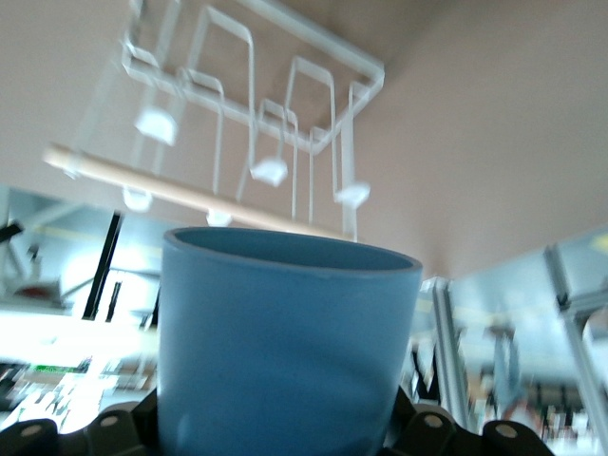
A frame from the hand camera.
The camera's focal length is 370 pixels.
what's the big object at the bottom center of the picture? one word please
cup
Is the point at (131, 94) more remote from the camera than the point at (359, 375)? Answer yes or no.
yes
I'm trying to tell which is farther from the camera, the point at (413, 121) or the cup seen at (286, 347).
I'd go with the point at (413, 121).
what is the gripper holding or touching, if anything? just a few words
looks like a blue cup
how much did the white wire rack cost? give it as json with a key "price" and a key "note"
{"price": null, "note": "can't tell the price from a photo"}
